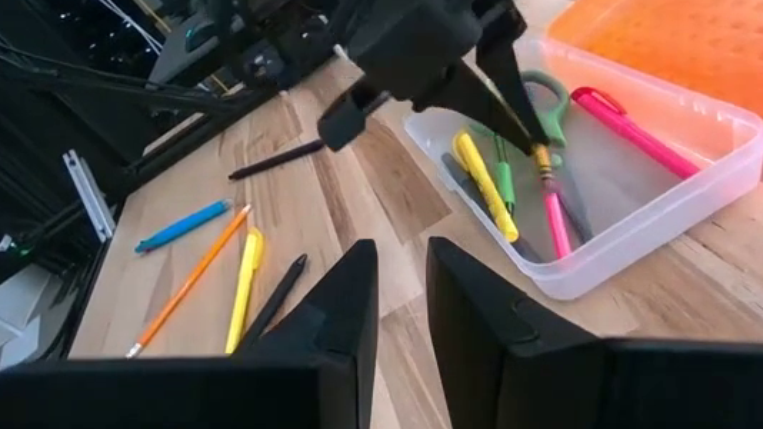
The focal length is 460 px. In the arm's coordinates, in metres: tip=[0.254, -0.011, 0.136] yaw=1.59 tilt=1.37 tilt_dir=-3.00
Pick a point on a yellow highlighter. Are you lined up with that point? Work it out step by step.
Yellow highlighter: at (255, 238)
Where the gripper would land if lowered vertically: below the picture
Error right in the picture ≈ -0.199 m
Error up in the picture ≈ 0.245 m
Picture right, in the arm's axes = (cos(yaw), sin(yaw)) = (cos(1.59), sin(1.59)) = (-0.019, 1.000)
Picture up, in the arm's axes = (-sin(yaw), cos(yaw)) = (-1.000, -0.019)
Move = error right · picture right + error up · picture up = -0.199 · (-0.019, 1.000) + 0.245 · (-1.000, -0.019) = (-0.241, -0.204) m
Goal = tip + move = (0.254, -0.011) + (-0.241, -0.204) = (0.013, -0.215) m
Length of the move = √((-0.241)² + (-0.204)²) = 0.316 m
Lined up (within 0.02 m)? 0.316 ≥ 0.02, so no
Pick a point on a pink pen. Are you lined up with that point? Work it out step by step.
Pink pen: at (605, 109)
Where the gripper would land if lowered vertically: below the picture
Error right in the picture ≈ 0.102 m
Error up in the picture ≈ 0.200 m
Picture right, in the arm's axes = (cos(yaw), sin(yaw)) = (cos(1.59), sin(1.59)) = (-0.019, 1.000)
Picture up, in the arm's axes = (-sin(yaw), cos(yaw)) = (-1.000, -0.019)
Move = error right · picture right + error up · picture up = 0.102 · (-0.019, 1.000) + 0.200 · (-1.000, -0.019) = (-0.202, 0.098) m
Goal = tip + move = (0.254, -0.011) + (-0.202, 0.098) = (0.052, 0.087) m
Length of the move = √((-0.202)² + 0.098²) = 0.225 m
Lined up (within 0.02 m)? 0.225 ≥ 0.02, so no
